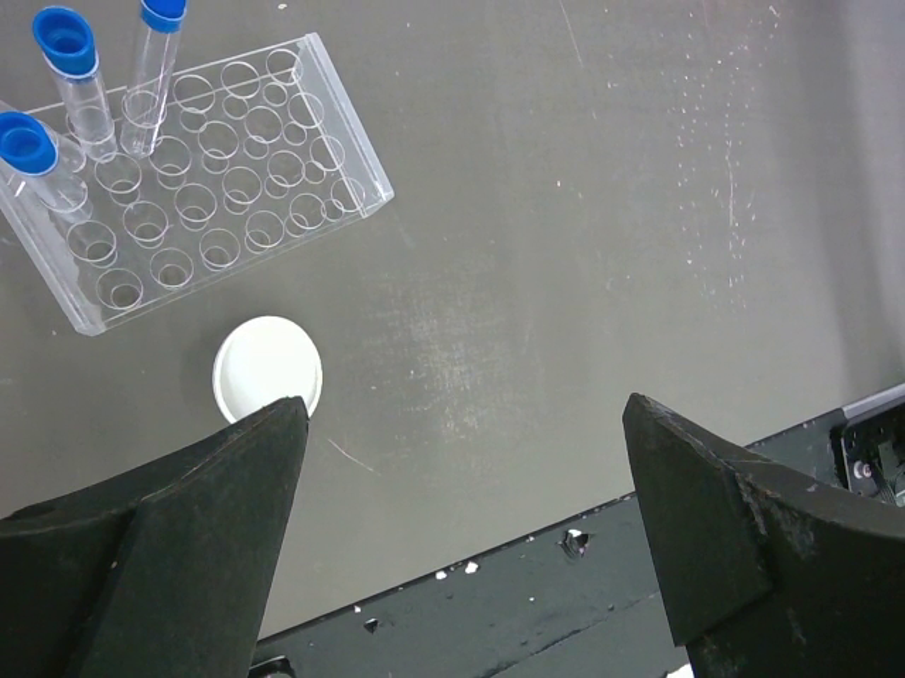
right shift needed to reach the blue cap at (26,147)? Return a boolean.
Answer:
False
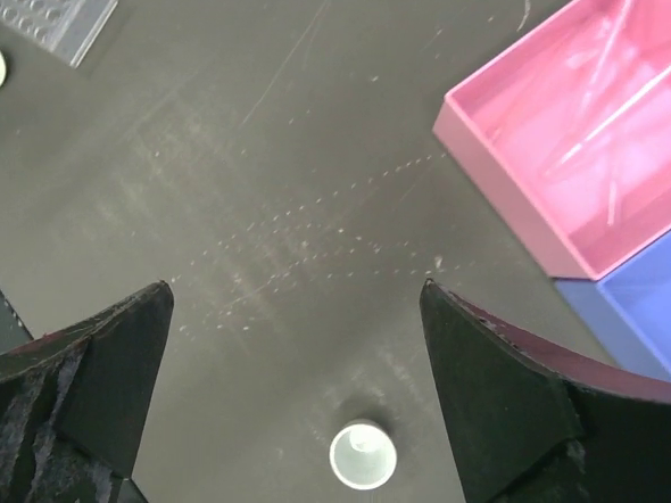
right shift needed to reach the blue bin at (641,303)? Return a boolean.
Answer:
True
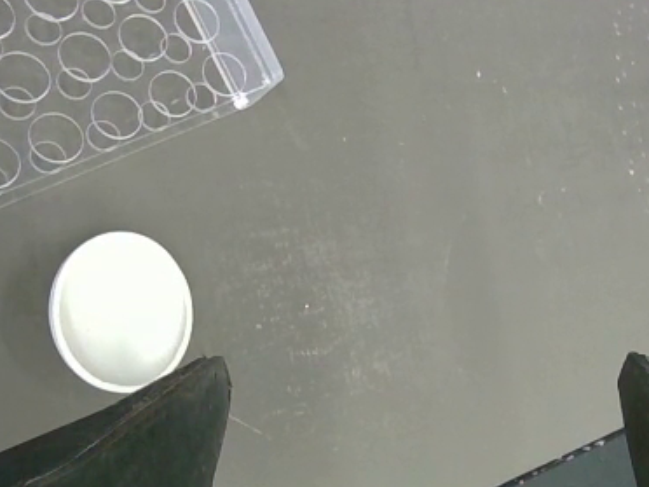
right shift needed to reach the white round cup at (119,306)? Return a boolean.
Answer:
False
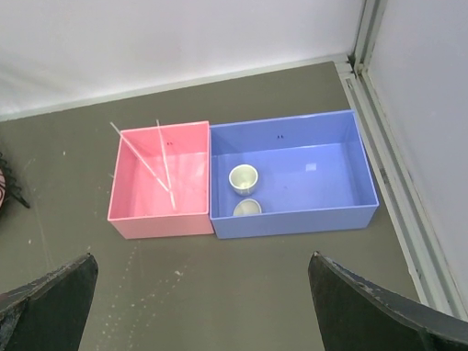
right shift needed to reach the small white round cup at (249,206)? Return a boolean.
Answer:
True
